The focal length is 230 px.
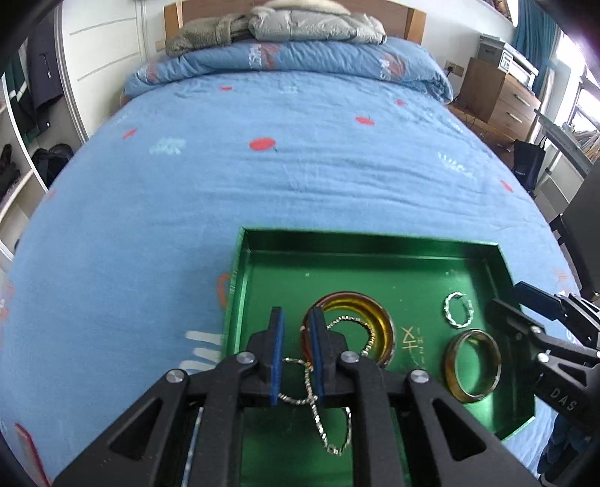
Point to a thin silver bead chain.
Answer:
(311,398)

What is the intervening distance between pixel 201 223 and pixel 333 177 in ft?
0.590

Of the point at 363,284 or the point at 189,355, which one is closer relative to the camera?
the point at 189,355

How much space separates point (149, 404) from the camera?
49mm

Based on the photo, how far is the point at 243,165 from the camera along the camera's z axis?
0.995 feet

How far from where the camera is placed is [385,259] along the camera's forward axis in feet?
0.723

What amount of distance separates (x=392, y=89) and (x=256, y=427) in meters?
1.026

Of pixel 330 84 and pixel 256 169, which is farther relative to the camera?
pixel 330 84

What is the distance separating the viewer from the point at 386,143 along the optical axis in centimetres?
37.7

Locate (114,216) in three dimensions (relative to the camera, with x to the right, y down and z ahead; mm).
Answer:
(-255, -50, 245)

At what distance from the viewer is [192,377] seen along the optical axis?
0.070m

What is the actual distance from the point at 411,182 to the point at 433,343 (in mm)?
242

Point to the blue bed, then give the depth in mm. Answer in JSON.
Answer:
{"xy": [263, 169], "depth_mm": 299}

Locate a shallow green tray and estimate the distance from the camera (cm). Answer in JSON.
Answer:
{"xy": [263, 240], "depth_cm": 20.7}

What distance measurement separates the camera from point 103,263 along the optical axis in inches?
8.03

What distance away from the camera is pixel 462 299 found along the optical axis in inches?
7.81

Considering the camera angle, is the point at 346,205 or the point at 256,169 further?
the point at 256,169

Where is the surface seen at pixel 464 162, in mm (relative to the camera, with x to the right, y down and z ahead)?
(384, -207, 393)

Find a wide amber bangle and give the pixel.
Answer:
[353,330]

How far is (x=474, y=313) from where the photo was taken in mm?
190

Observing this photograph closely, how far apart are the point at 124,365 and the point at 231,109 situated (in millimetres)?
520
